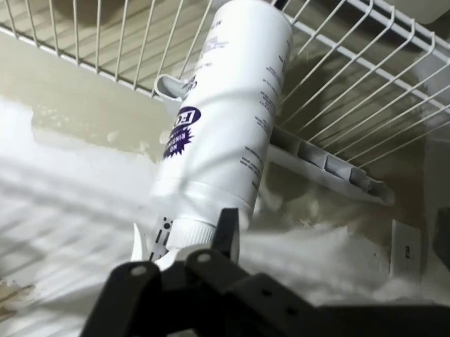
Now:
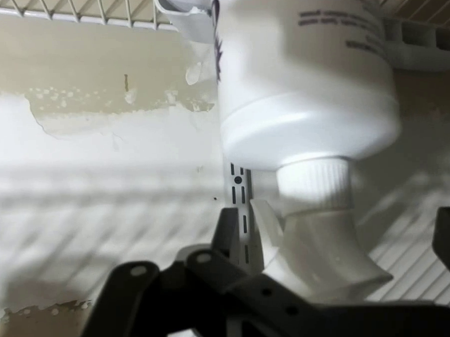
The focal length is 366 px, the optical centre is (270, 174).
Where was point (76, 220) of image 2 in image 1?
[26, 213]
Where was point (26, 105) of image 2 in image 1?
[29, 115]
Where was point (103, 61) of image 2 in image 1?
[102, 105]
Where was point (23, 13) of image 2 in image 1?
[60, 55]
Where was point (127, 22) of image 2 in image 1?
[132, 86]
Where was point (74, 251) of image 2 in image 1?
[12, 236]
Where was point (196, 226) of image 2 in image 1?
[119, 250]
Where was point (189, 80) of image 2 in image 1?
[161, 140]
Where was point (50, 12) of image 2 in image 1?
[79, 60]
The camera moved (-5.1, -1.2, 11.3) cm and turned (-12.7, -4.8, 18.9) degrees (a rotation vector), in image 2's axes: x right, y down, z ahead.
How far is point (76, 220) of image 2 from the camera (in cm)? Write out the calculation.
Match in image 1: (26, 213)
Lens distortion: small
Corrected for the turn = (26, 213) rotated by (12.7, 4.8, -18.9) degrees = (83, 200)
Parallax in y = 200 - 220 = -20 px
Pixels from centre = 200 - 174 = 26 px
Depth = (focal length * move down - pixels from centre * move ahead) / parallax = (366 * (-1.2) - 26 * 11.3) / (-20) = (-439.2 - 293.8) / (-20) = -733 / (-20) = 36.6 cm
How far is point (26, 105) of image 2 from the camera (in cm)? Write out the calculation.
Match in image 1: (29, 115)
Lens distortion: small
Corrected for the turn = (29, 115) rotated by (12.7, 4.8, -18.9) degrees = (44, 112)
Parallax in x = 44 - 26 = 18 px
Pixels from centre = 44 - 270 = -226 px
Depth = (focal length * move right - pixels from centre * move ahead) / parallax = (366 * (-5.1) - (-226) * 11.3) / 18 = (-1866.6 - (-2553.8)) / 18 = 687.2 / 18 = 38.2 cm
